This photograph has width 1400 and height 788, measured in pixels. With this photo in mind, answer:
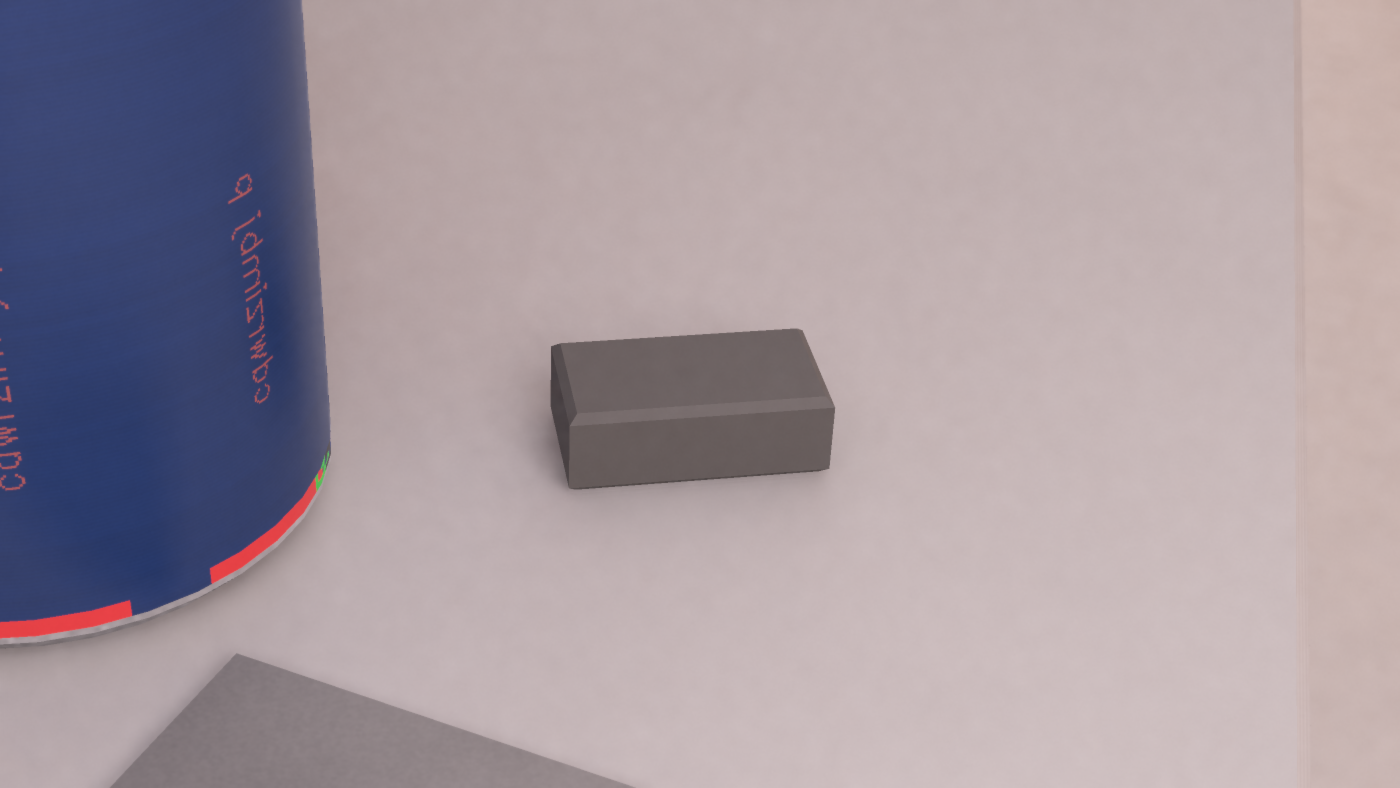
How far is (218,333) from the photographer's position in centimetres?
23.5

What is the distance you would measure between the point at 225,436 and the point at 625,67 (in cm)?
16.6

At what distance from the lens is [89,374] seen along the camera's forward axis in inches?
8.90

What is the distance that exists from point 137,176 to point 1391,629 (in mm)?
1137

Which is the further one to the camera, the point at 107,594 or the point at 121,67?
the point at 107,594

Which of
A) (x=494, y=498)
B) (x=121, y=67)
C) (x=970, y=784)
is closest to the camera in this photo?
(x=121, y=67)

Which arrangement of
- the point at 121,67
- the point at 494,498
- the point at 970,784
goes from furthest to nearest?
the point at 494,498 > the point at 970,784 > the point at 121,67

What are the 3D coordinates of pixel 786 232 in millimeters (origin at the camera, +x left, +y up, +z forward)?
(-14, 26, 340)

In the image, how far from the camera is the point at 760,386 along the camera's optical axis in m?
0.279

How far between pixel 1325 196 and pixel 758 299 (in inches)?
57.98

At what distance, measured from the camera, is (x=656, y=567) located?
266 millimetres

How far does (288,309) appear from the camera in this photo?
0.811 feet

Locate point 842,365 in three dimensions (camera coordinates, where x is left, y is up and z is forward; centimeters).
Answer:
(-2.1, 0.4, 30.7)

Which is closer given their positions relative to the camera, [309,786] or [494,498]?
[309,786]

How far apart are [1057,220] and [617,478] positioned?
10.7 centimetres

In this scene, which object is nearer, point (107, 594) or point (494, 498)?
point (107, 594)

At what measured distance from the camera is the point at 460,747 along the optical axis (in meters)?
0.234

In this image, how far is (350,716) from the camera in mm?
237

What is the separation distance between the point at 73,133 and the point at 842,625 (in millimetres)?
109

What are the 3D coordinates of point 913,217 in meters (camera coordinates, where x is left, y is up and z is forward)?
(-0.036, 0.029, 0.346)

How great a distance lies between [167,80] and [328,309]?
0.101m

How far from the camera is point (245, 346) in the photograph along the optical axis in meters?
0.240

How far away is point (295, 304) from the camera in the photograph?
24.9cm
